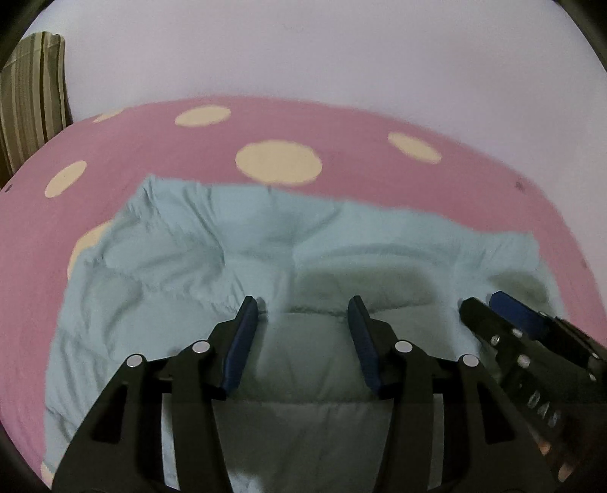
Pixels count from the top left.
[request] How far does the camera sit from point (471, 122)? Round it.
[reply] 41 cm
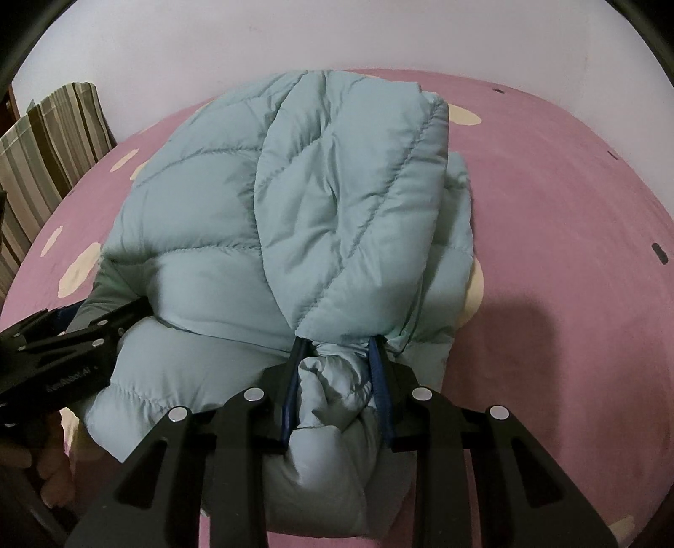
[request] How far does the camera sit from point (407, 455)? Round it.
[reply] 8 cm
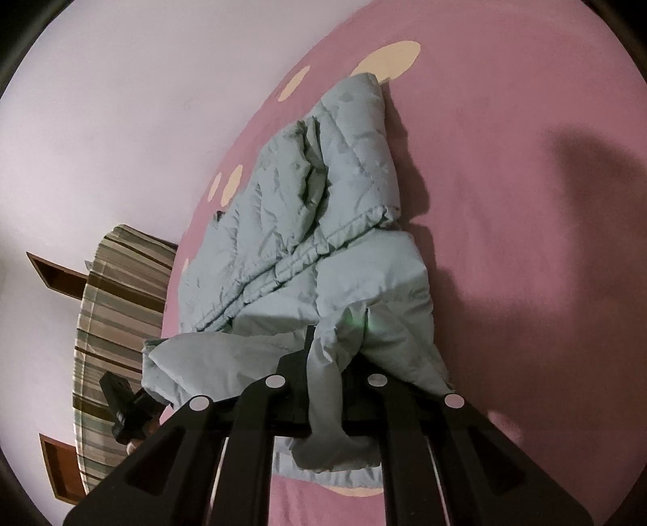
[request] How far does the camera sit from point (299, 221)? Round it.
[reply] 15 cm
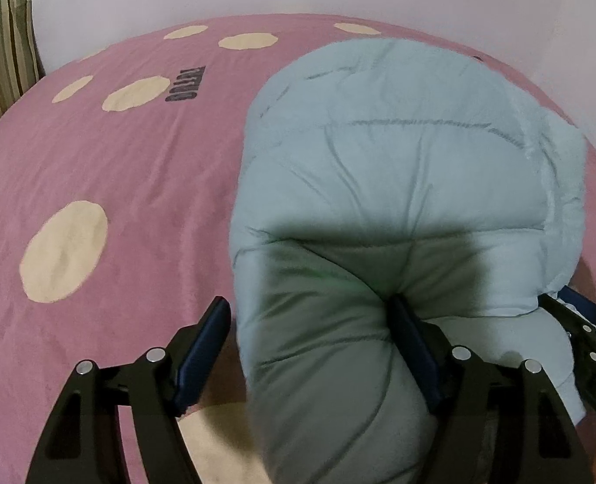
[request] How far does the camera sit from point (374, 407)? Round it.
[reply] 7 cm
